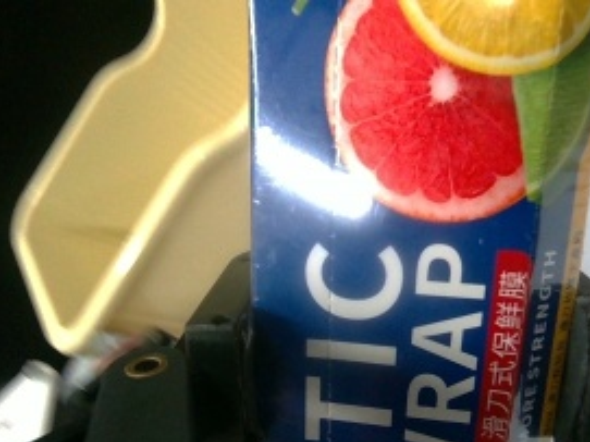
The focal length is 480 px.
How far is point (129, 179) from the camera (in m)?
0.429
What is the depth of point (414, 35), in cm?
6.5
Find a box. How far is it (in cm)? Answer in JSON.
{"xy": [427, 125], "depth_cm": 6.8}
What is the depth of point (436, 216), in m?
0.071
